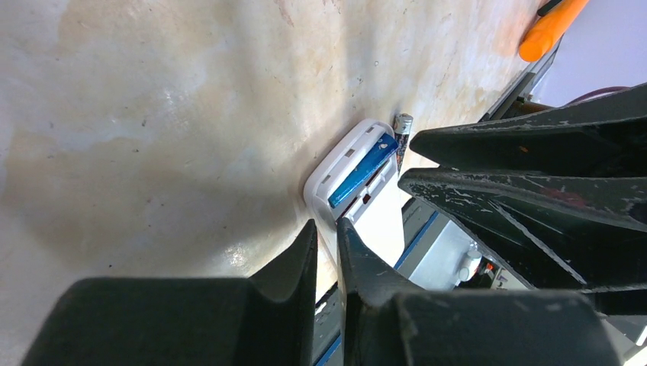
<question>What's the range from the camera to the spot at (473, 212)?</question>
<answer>Approx. 137 mm.</answer>
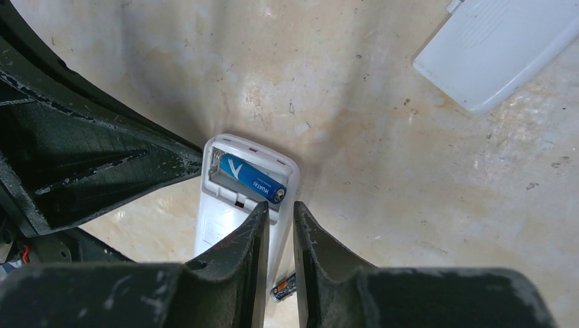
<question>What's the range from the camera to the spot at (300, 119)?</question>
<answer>Approx. 149 mm.</answer>
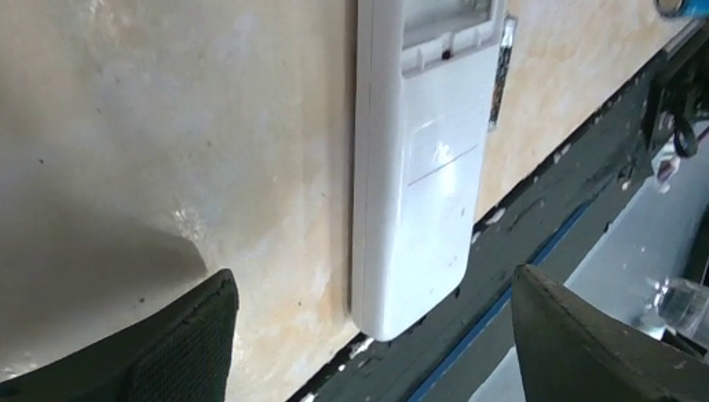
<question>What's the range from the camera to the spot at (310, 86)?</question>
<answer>Approx. 156 mm.</answer>
